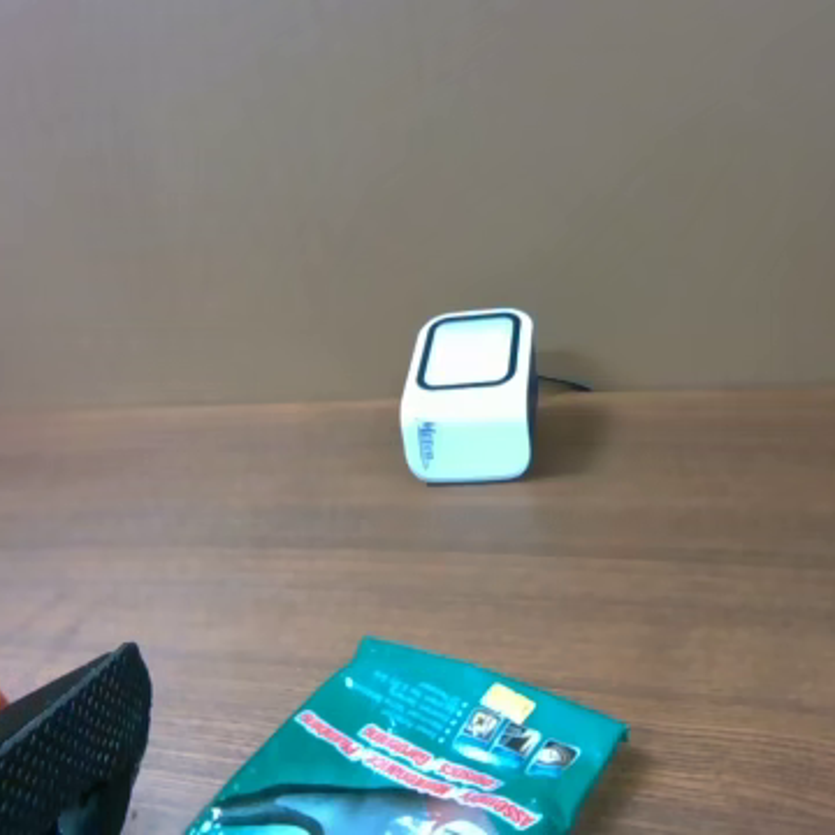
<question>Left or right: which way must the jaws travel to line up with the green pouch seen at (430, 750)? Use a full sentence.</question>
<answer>Aligning the TCP with the green pouch seen at (430, 750) requires a shift to the left.</answer>
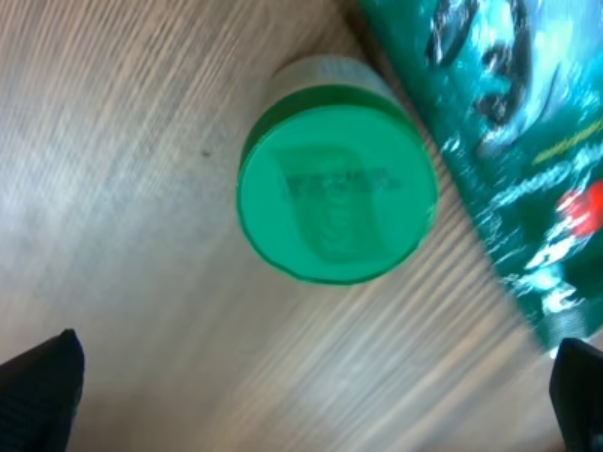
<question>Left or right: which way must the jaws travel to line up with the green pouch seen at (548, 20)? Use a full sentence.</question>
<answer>Aligning the TCP with the green pouch seen at (548, 20) requires a shift to the right.</answer>
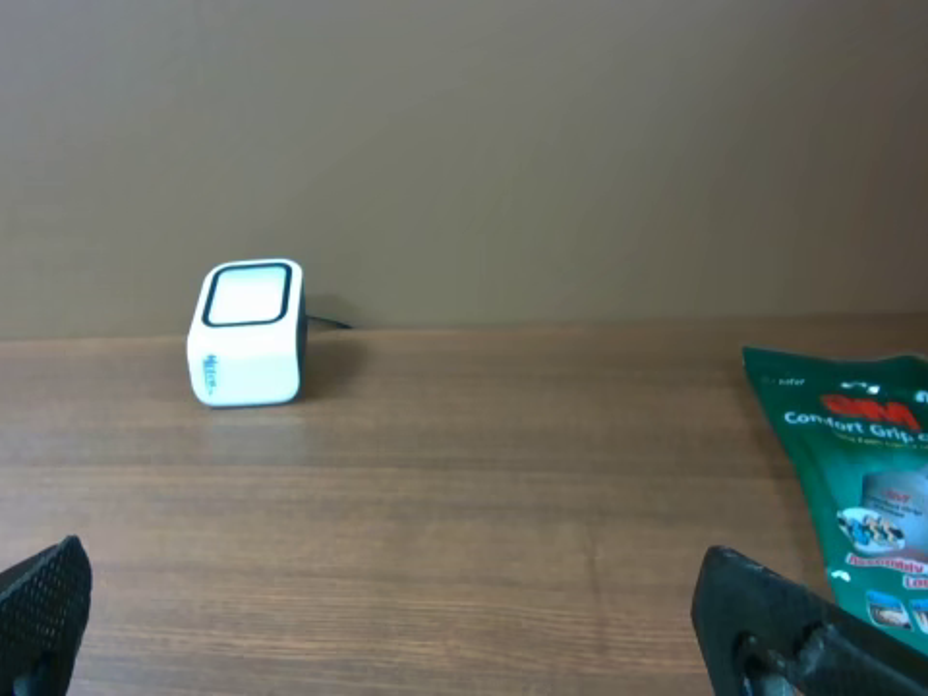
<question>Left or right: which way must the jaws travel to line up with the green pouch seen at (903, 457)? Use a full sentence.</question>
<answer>Aligning the TCP with the green pouch seen at (903, 457) requires a shift to the right.</answer>
